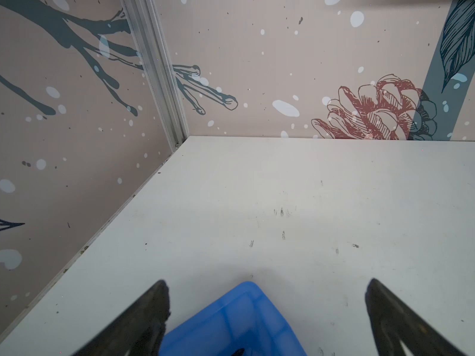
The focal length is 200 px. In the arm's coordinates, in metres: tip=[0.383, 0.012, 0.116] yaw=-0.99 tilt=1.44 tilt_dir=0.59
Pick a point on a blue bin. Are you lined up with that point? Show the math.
Blue bin: pixel (241, 322)
Going straight down, the gripper lands at: (266, 335)
Offset right in the image ≈ -0.018 m
Offset up in the image ≈ 0.013 m
Image right, in the arm's axes = (cos(yaw), sin(yaw)) = (cos(-0.99), sin(-0.99)) = (0.549, -0.836)
Image up, in the arm's axes = (-sin(yaw), cos(yaw)) = (0.836, 0.549)
Move = offset right × image right + offset up × image up = -0.018 × (0.549, -0.836) + 0.013 × (0.836, 0.549) = (0.001, 0.022) m
Goal = tip + move = (0.383, 0.012) + (0.001, 0.022) = (0.384, 0.034) m
Distance to move = √(0.001² + 0.022²) = 0.022 m
Lined up (within 0.02 m)? 0.022 ≥ 0.02, so no
